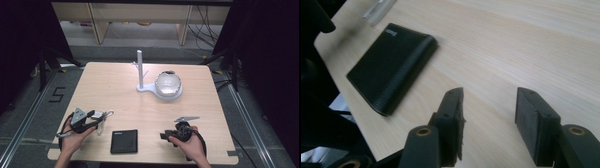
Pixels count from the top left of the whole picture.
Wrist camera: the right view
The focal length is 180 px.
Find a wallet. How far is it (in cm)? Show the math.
Pixel: (393, 65)
Edge pixels: (366, 99), (413, 30)
Apparent span = √((413 − 366)² + (99 − 30)²) = 83 px
True span ≈ 9.8 cm
Distance from the camera = focal length × true span / apparent span = 180 × 9.8 / 83 = 21.3 cm
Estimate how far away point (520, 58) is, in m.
0.153
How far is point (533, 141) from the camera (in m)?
0.078
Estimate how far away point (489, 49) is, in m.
0.173
